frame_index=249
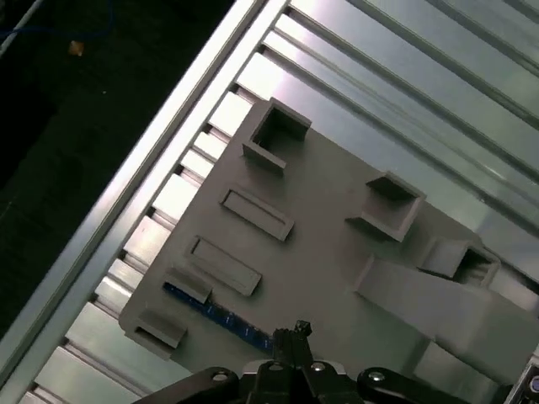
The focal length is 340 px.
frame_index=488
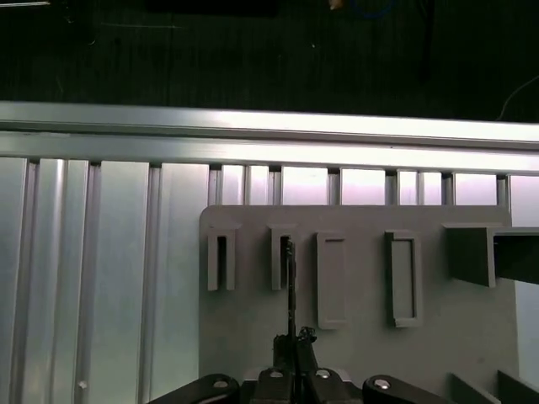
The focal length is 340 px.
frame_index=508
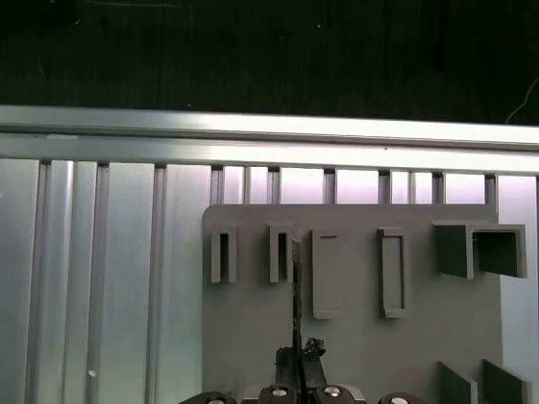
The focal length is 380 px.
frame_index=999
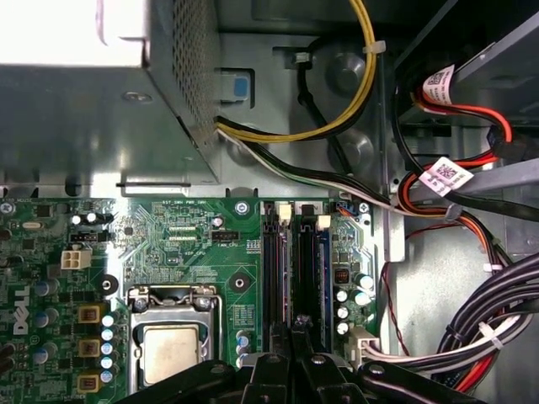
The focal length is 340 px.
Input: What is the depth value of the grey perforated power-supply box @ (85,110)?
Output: Roughly 8 cm from the viewpoint.
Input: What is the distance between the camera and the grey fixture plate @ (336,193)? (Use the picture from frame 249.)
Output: Its depth is about 26 cm.
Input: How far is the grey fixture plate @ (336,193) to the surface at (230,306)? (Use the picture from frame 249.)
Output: Straight line: 12 cm.
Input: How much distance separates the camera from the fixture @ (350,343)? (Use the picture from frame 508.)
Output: 26 cm or so.
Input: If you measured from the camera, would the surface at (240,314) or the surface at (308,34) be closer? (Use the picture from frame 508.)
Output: The surface at (240,314) is closer to the camera.
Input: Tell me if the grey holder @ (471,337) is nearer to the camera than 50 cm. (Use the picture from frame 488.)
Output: Yes
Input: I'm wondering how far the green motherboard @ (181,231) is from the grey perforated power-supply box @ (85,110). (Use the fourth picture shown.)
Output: Approximately 12 cm.
